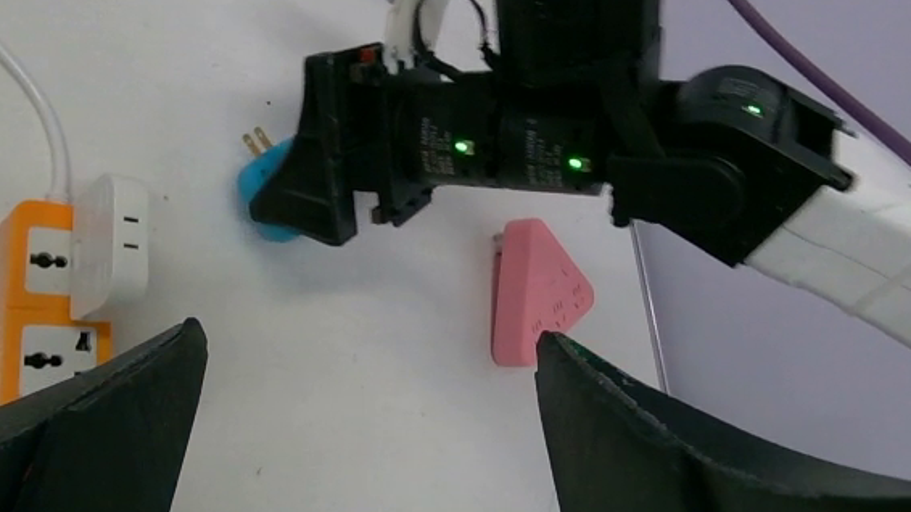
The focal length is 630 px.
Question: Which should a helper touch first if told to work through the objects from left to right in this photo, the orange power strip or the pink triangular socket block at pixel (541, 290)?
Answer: the orange power strip

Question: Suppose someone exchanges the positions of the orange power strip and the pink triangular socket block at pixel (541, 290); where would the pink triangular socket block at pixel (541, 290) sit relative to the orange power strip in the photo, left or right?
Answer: left

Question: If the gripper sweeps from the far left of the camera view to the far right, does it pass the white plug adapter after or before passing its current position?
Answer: before

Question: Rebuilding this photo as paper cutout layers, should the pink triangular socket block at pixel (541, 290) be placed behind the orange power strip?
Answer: yes

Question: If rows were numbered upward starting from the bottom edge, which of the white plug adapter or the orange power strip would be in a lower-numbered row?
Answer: the orange power strip

